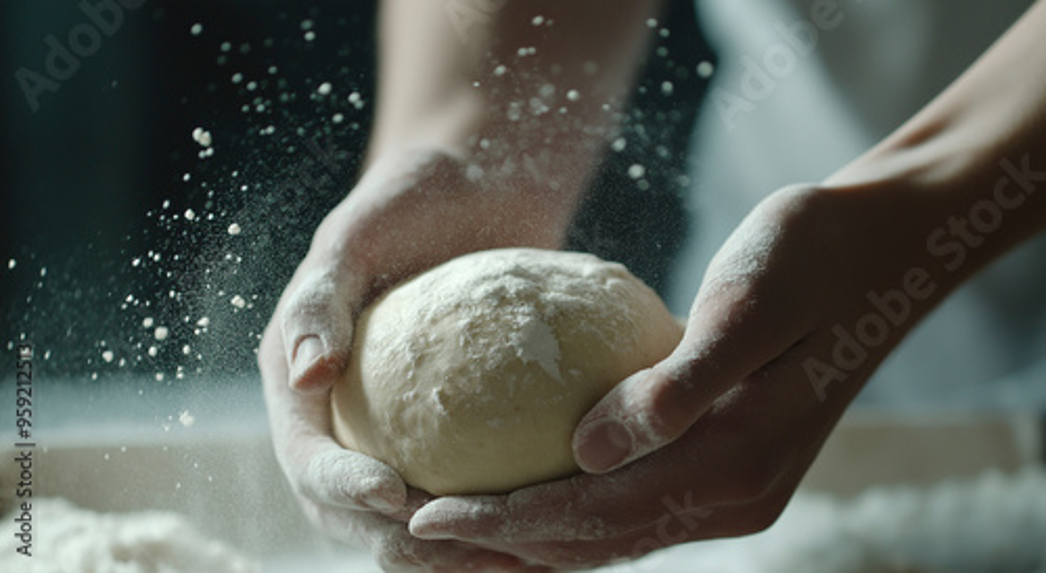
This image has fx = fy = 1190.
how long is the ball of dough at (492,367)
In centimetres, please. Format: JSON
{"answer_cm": 11.5}
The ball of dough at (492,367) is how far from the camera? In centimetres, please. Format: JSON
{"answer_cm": 38.4}
